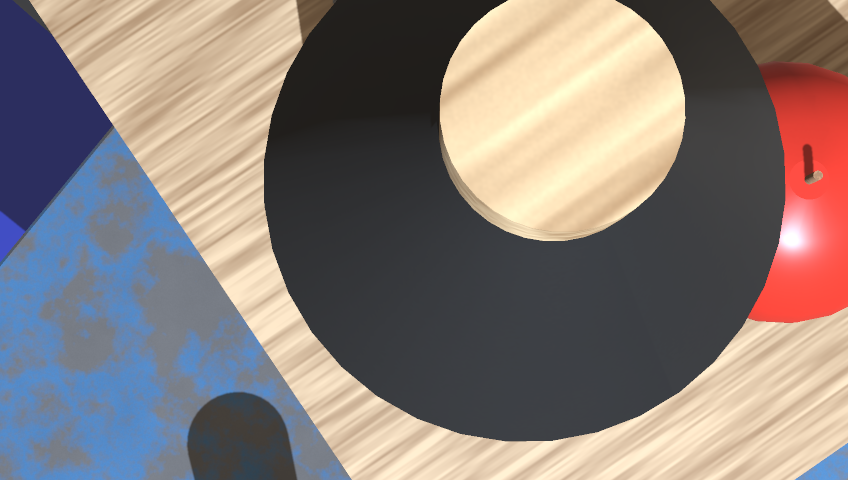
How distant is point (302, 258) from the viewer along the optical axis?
275mm

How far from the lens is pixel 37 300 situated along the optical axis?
0.949 meters

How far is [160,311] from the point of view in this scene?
37.36 inches

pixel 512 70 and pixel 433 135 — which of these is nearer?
pixel 512 70

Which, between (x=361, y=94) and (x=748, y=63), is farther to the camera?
(x=748, y=63)

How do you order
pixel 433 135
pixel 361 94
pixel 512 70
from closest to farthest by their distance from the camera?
pixel 512 70 < pixel 433 135 < pixel 361 94

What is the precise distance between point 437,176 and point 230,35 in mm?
301

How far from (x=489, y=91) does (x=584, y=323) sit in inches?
2.15

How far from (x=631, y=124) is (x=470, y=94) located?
0.79 inches

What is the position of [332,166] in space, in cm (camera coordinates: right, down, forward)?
(-1.4, -1.1, 26.0)

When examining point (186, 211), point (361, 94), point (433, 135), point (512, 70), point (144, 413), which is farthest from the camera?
point (144, 413)

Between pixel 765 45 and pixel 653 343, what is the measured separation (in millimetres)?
278

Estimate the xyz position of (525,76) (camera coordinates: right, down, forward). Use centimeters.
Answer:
(1.2, -2.0, 20.6)

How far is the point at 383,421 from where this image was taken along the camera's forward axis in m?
0.513

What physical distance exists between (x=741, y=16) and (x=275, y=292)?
16.7 centimetres

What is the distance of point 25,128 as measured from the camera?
168.0 centimetres

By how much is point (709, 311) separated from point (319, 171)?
2.59 inches

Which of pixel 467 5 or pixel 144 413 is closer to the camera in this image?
pixel 467 5

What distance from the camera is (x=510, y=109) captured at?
0.206 metres

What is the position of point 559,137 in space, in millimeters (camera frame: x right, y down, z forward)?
(16, -12, 206)

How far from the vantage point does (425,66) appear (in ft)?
0.789

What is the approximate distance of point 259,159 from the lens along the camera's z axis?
20.42 inches

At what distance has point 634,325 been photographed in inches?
10.04
